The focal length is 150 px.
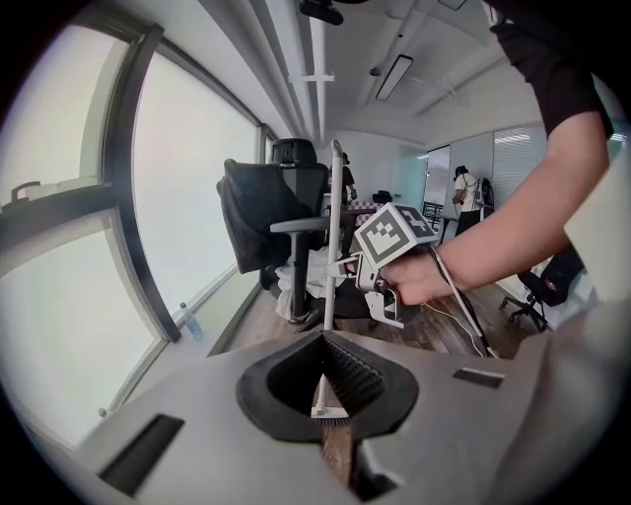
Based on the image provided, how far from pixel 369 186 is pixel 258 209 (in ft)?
10.730

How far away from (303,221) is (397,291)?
27.0 centimetres

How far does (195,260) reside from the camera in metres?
0.911

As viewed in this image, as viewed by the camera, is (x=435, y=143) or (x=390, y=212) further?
(x=435, y=143)

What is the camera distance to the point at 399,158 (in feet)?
9.679

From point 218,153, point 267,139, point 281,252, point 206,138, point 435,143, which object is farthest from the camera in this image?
point 435,143

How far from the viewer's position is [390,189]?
10.562 feet

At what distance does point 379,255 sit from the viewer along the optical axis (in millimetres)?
177

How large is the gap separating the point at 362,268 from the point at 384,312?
0.236 feet

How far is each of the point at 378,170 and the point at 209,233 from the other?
11.704ft

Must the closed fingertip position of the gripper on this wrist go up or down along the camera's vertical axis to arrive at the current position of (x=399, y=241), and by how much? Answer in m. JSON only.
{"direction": "up", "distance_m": 0.068}

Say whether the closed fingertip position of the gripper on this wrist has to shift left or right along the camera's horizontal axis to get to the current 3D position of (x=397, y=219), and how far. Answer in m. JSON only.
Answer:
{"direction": "right", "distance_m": 0.086}

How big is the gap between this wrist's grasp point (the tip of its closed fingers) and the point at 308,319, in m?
0.634

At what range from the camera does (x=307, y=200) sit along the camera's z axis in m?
1.040

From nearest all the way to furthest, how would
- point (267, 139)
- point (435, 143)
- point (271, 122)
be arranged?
point (271, 122)
point (267, 139)
point (435, 143)

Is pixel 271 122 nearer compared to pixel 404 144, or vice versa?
pixel 271 122

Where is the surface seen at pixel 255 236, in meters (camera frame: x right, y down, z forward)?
(-0.264, -0.077, 0.602)

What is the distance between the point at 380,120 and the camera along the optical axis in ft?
8.754

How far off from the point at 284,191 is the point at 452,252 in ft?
3.114

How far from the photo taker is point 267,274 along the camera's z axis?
0.660 m

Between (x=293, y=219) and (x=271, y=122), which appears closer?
(x=293, y=219)

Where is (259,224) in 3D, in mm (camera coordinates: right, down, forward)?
(-263, -135, 641)

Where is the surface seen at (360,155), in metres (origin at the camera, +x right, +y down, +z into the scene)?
(0.980, -2.294, 3.007)

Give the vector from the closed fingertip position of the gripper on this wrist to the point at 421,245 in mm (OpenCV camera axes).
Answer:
(116, -64, 47)

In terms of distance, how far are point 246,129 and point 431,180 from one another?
4128mm

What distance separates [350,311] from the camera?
1.568ft

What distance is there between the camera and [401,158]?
294.8 centimetres
